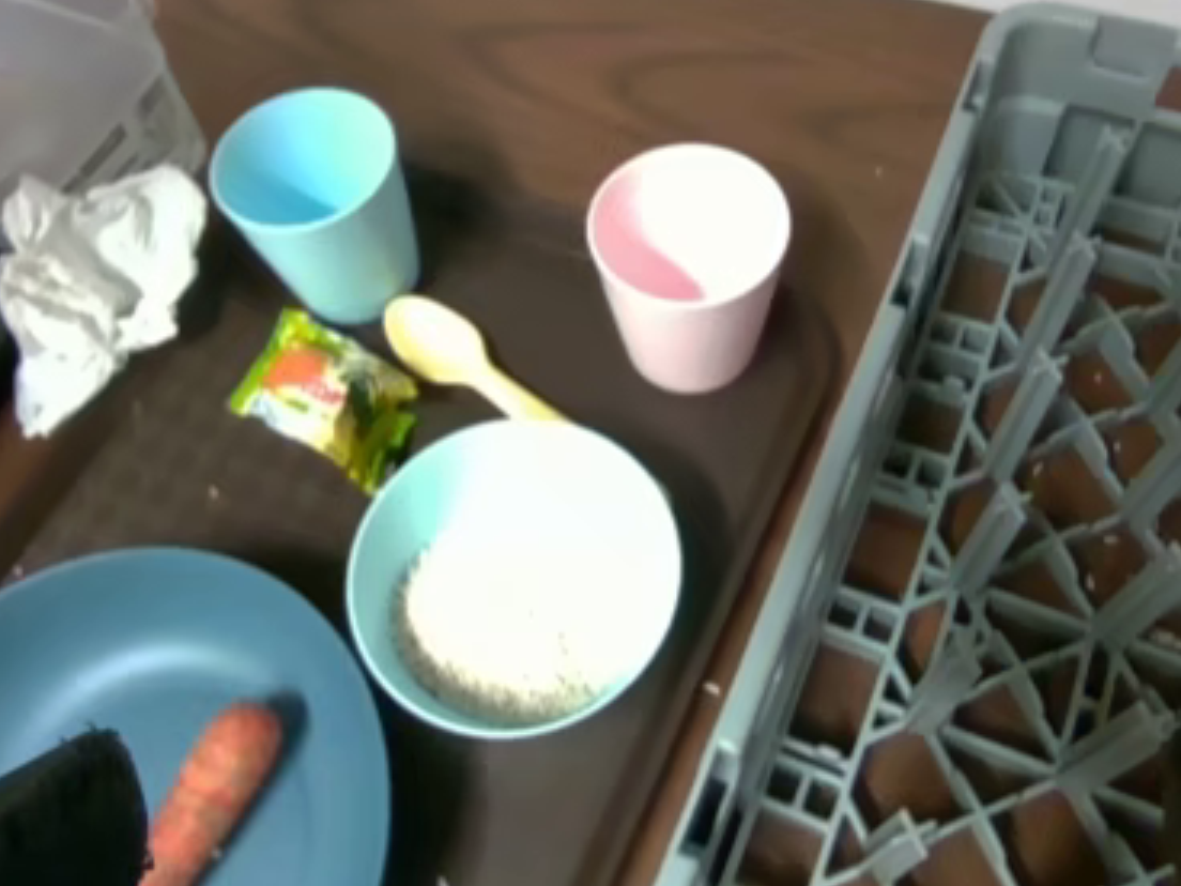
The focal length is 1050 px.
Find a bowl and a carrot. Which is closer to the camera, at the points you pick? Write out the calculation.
Bowl: at (531, 492), depth: about 41.4 cm
Carrot: at (232, 759), depth: about 36.8 cm
Comparison: 36.8 < 41.4
Closer to the camera: carrot
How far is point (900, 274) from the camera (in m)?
0.358
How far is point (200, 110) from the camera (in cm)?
56.7
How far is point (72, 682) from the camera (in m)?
0.400
